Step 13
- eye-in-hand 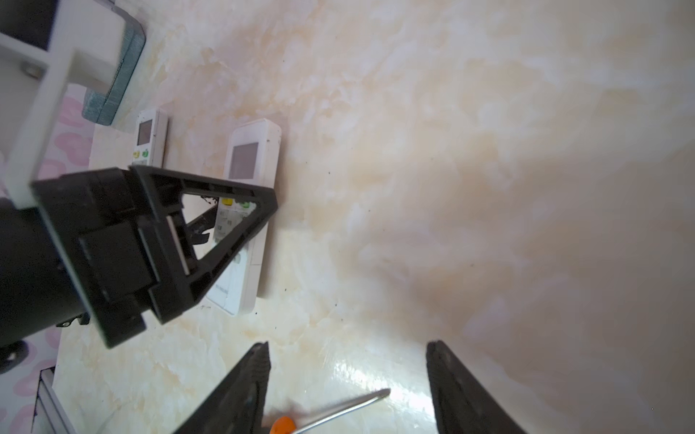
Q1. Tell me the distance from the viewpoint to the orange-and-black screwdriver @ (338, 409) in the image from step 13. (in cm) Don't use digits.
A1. Fourteen centimetres.

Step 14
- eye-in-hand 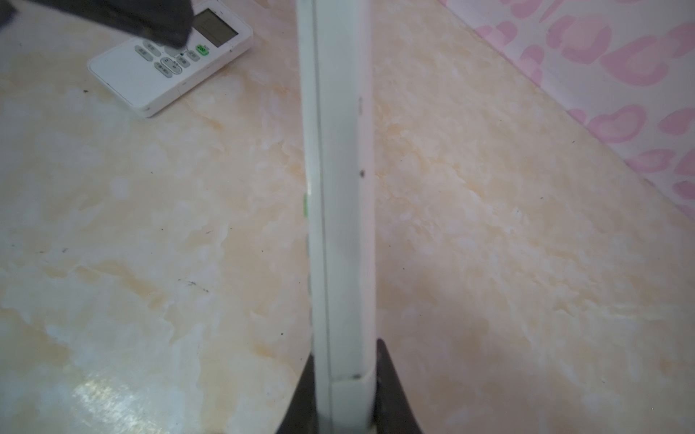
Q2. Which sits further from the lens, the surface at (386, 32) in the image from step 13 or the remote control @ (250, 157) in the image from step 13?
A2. The remote control @ (250, 157) in the image from step 13.

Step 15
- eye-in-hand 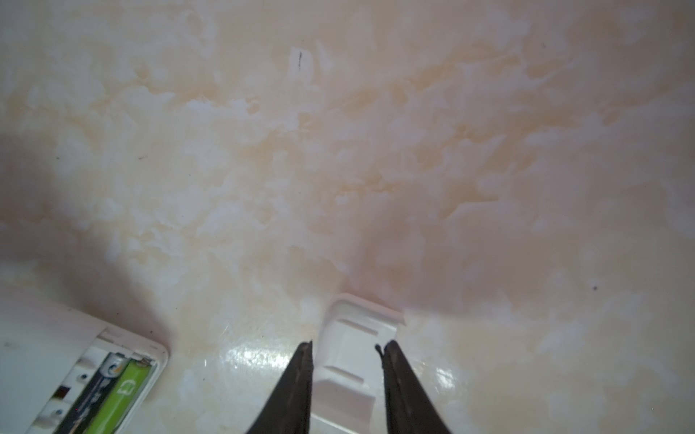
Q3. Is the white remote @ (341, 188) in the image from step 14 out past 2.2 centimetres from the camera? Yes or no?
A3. Yes.

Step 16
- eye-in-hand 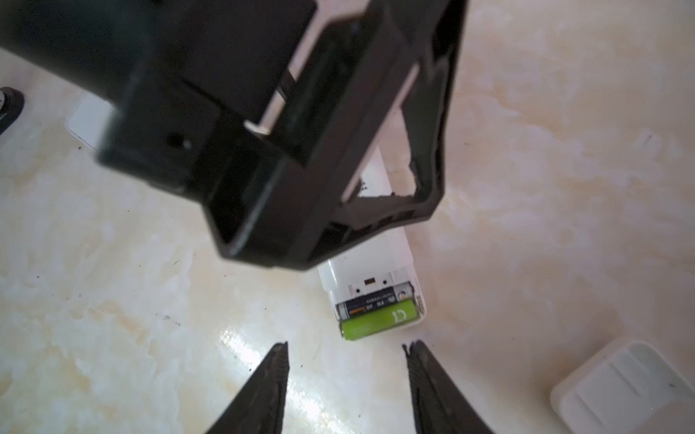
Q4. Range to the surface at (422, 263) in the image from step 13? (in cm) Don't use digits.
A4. Thirteen centimetres.

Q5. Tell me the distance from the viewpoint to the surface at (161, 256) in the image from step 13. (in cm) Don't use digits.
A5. Eleven centimetres.

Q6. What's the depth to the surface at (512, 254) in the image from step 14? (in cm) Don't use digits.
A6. Twenty-six centimetres.

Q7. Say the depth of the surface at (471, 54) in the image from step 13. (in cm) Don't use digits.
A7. Twelve centimetres.

